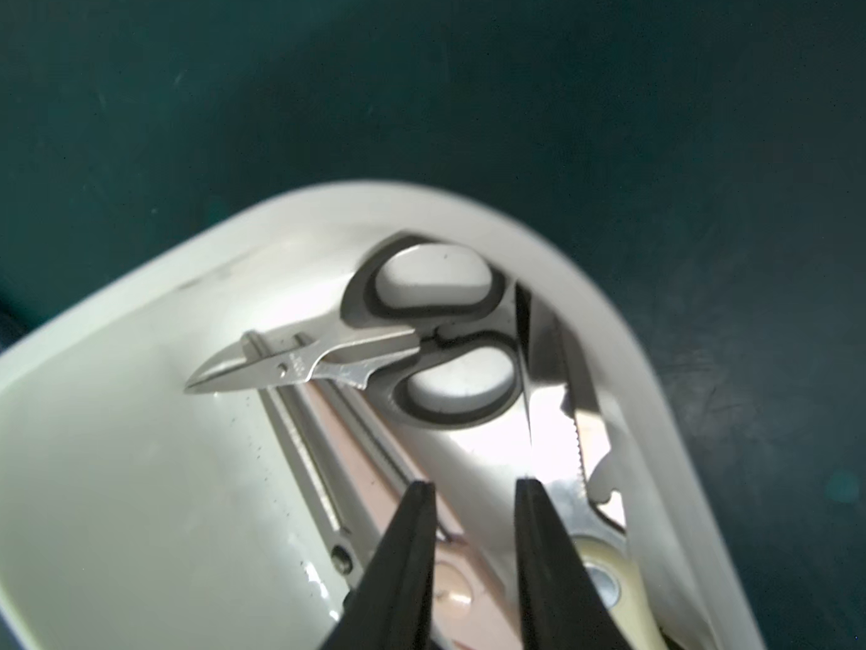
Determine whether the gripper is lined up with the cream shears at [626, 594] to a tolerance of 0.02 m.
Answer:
No
